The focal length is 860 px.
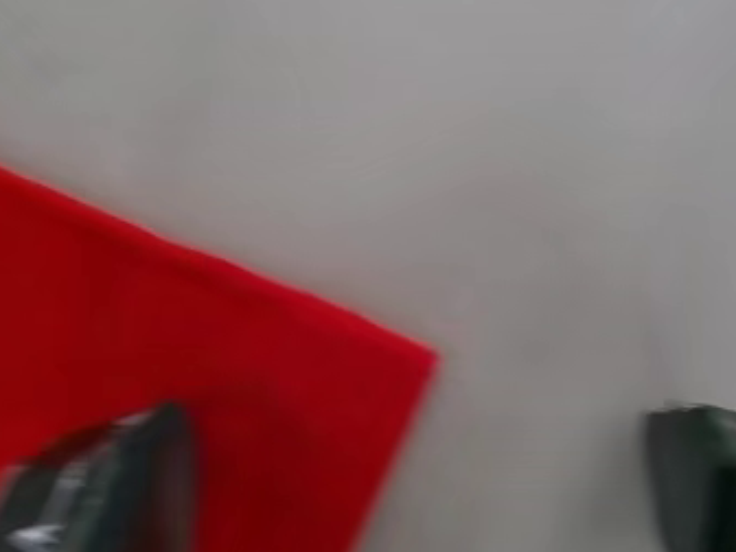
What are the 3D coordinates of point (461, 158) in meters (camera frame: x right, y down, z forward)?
(0.011, -0.014, 0.104)

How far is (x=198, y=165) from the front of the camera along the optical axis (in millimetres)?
103

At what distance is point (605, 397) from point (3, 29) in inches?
3.37

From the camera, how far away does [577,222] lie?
0.104 metres

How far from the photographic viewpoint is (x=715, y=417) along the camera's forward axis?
90 millimetres

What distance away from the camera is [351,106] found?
104mm

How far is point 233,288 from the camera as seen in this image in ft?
0.336

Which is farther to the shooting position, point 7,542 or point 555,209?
point 555,209

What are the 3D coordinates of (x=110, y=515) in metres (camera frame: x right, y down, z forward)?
(-0.021, 0.020, 0.069)

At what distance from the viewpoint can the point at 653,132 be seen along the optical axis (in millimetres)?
105

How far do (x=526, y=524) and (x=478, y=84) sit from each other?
0.176 feet

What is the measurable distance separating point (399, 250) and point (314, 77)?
0.076ft

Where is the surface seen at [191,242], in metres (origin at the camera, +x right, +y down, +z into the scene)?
(-0.021, -0.004, 0.103)

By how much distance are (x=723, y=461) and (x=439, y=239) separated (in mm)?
40

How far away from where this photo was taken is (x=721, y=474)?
0.268 ft

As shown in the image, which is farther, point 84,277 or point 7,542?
point 84,277

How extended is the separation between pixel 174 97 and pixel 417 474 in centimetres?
5.4

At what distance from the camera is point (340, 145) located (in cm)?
10.4

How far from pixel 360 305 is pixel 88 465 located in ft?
0.124

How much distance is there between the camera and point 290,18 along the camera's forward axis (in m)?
0.104
